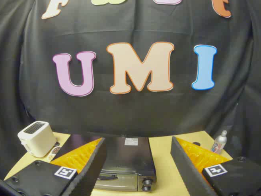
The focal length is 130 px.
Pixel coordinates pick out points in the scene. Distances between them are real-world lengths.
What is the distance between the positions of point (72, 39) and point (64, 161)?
0.772 metres

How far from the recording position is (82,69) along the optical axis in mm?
702

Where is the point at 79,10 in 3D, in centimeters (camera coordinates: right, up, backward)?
(-33.5, 59.9, -57.7)

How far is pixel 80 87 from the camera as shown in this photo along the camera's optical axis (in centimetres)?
74.0

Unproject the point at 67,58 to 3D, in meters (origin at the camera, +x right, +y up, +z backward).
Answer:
(-0.387, 0.260, -0.685)

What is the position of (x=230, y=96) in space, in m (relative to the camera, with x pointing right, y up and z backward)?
(0.715, -0.004, -0.738)

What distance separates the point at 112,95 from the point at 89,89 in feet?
0.469

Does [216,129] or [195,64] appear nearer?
[195,64]

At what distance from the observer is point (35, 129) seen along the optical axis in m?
0.547

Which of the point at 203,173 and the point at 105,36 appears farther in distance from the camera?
the point at 105,36

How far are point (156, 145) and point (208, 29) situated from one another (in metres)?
0.859

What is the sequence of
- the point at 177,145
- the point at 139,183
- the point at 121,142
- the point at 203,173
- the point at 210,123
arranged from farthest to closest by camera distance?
the point at 210,123 > the point at 121,142 > the point at 139,183 > the point at 177,145 > the point at 203,173

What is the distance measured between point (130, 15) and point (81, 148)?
29.20 inches

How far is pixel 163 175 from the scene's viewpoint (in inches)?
18.64

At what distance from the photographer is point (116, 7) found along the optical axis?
56.8 centimetres

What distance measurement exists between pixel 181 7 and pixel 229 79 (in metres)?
0.615

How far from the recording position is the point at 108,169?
0.327m

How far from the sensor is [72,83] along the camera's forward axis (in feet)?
2.411

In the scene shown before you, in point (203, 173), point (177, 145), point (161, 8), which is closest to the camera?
point (203, 173)

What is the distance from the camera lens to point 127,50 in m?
0.648

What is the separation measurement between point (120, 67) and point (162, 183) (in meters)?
0.679

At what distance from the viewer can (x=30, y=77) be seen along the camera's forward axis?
0.726m

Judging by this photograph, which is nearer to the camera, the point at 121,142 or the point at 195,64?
the point at 121,142
